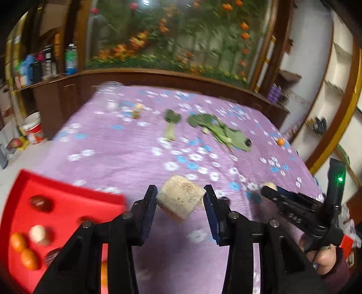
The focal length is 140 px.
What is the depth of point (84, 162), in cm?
23.7
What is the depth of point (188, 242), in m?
0.174
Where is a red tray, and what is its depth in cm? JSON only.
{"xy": [74, 196], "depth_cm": 17.1}
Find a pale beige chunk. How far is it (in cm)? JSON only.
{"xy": [180, 200], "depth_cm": 9.8}
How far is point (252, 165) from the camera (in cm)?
33.7
